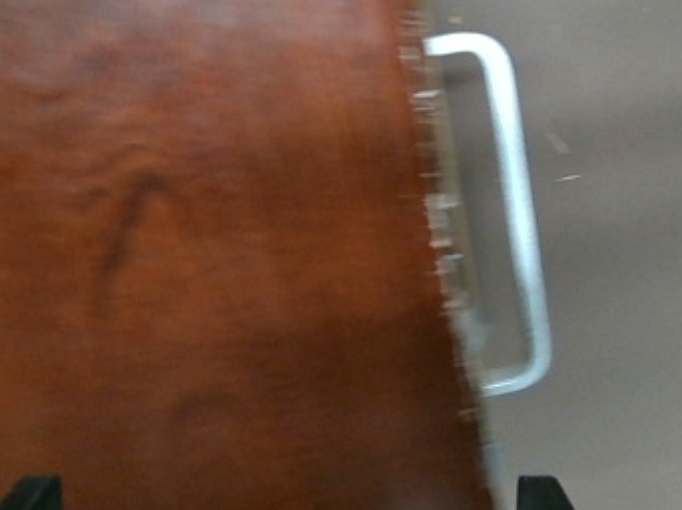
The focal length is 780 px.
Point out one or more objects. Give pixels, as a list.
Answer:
- handle bar (511,196)

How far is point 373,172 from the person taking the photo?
274mm

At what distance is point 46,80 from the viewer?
26.4cm

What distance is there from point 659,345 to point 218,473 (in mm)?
339

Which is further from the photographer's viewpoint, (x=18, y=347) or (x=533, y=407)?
(x=533, y=407)

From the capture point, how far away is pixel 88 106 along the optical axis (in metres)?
0.267

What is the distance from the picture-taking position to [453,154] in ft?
1.590

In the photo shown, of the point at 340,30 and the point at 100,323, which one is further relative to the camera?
the point at 100,323

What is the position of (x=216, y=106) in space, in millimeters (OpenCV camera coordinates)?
(-43, -52, 267)

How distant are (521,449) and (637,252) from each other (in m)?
0.162

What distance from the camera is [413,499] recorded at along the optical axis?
1.053 ft

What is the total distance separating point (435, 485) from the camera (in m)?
0.318

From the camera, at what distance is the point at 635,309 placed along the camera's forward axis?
1.702 feet

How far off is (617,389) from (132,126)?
40.2 cm

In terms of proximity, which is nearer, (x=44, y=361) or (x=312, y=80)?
(x=312, y=80)

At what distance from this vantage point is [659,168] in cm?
48.6

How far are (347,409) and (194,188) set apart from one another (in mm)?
105

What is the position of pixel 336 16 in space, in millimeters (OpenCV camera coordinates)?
(-2, -80, 256)
